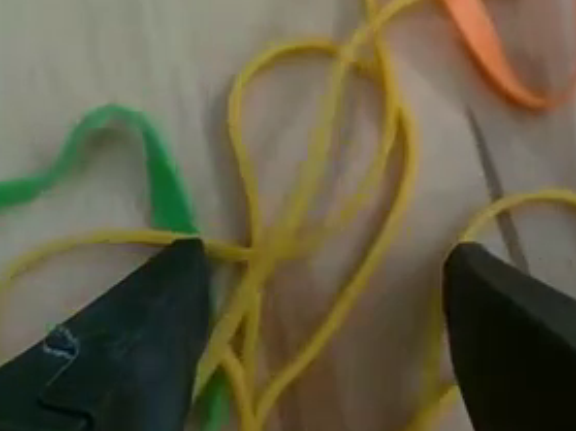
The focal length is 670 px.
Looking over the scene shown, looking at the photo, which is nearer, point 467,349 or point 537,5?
point 467,349

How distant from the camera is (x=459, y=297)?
10.1 cm

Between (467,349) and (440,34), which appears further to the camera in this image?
(440,34)

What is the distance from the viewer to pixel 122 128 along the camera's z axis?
112 mm

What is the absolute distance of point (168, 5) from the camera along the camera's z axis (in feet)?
0.377

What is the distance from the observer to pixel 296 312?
0.112m

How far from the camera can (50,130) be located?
111 millimetres

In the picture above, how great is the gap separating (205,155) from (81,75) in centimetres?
2.5

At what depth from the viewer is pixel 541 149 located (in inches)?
4.65

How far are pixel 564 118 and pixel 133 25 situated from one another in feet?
0.254

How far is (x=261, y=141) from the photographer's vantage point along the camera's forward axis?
0.374 ft

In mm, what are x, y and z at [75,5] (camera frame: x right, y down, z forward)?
(-37, -37, 113)

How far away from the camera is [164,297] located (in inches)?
3.30

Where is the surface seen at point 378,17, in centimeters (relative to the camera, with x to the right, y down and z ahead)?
(1.6, -3.5, 11.8)

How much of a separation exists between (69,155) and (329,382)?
2.23 inches

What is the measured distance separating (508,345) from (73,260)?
2.64 inches
